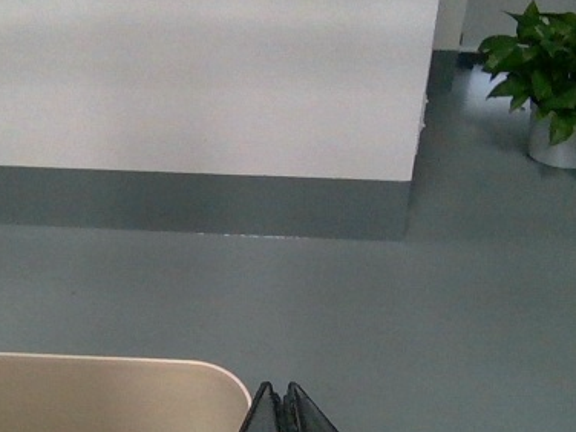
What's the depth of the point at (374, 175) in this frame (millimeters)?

It's about 1045 mm away.

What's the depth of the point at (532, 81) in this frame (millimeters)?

It's about 1338 mm away.

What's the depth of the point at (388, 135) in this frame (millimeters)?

It's about 1009 mm away.

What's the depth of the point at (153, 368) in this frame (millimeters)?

It's about 438 mm away.

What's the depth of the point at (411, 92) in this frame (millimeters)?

It's about 971 mm away.

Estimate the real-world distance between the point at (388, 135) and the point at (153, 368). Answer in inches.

approx 26.4 in

